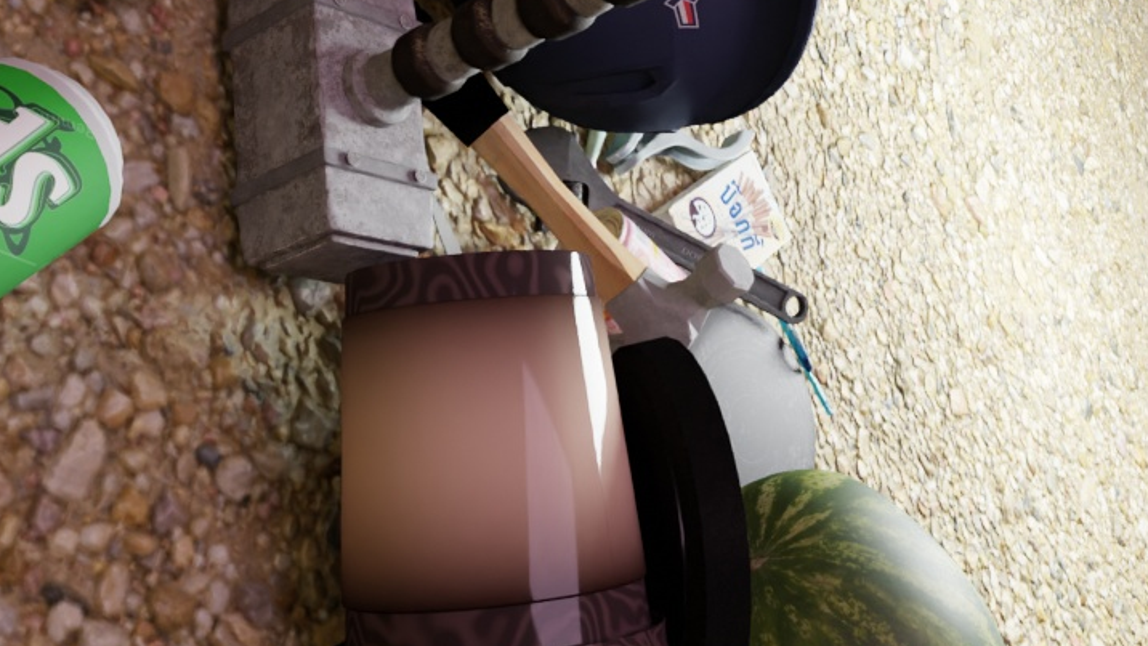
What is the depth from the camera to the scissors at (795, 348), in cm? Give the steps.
Edge pixels: (760, 268), (827, 416)
Physical size across the line of sight ≈ 12.8 cm
Size in the image = √((827 - 760)² + (416 - 268)²) = 162 px
Focal length ≈ 1470 px
Depth = focal length × physical size / size in the image = 1470 × 12.8 / 162 = 116.1 cm
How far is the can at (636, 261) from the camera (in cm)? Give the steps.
Edge pixels: (566, 236), (680, 341)
Physical size across the line of sight ≈ 10.3 cm
Size in the image = √((680 - 566)² + (341 - 236)²) = 155 px
Depth = focal length × physical size / size in the image = 1470 × 10.3 / 155 = 97.7 cm
